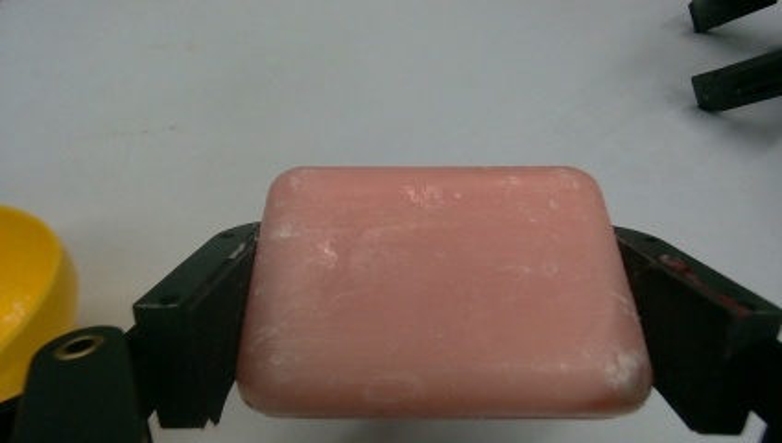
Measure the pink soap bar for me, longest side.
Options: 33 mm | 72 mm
72 mm
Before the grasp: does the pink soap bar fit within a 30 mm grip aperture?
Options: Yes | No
No
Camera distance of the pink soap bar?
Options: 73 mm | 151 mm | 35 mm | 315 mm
73 mm
